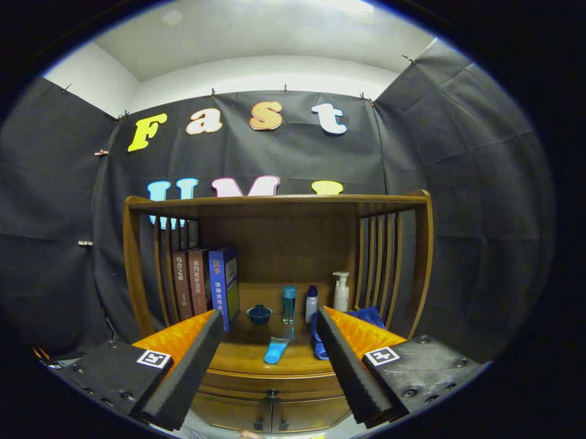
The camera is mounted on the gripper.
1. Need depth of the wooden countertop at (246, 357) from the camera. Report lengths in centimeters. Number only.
32.3
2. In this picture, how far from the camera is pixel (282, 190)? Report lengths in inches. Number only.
36.6
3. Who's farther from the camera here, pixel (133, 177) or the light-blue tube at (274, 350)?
pixel (133, 177)
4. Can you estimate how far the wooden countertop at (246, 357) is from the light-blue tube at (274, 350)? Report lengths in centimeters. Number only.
6.6
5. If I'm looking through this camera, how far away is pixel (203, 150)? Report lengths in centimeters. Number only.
91.4
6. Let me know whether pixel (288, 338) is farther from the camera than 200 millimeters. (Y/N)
Y
